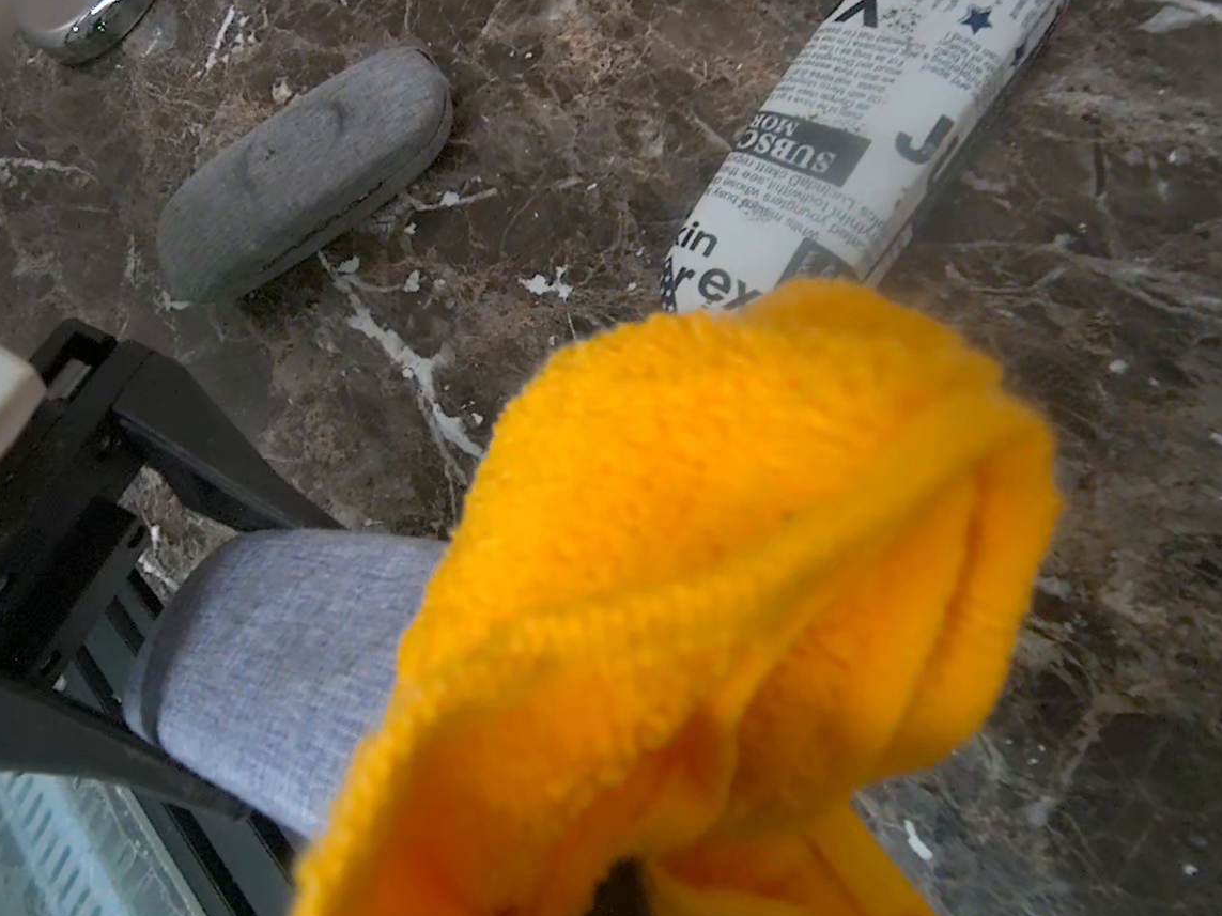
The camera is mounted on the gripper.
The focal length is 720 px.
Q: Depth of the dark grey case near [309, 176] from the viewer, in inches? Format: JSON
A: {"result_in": 12.7}
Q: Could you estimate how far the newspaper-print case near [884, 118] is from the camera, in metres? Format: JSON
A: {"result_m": 0.216}
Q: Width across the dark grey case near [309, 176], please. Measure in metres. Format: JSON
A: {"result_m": 0.062}
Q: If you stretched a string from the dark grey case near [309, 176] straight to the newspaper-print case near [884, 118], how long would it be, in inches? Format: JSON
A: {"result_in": 9.1}
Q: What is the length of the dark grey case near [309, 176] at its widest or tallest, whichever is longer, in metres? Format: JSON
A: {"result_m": 0.166}
